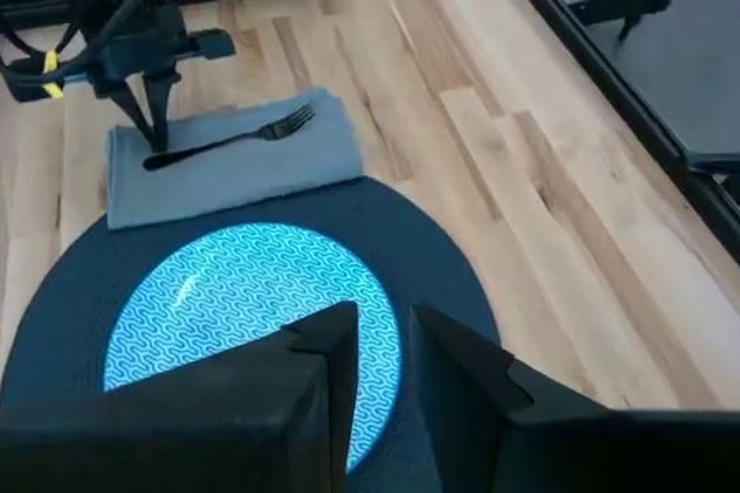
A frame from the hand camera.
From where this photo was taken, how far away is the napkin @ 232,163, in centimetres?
Roughly 43.4cm.
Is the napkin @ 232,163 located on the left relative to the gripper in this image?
yes
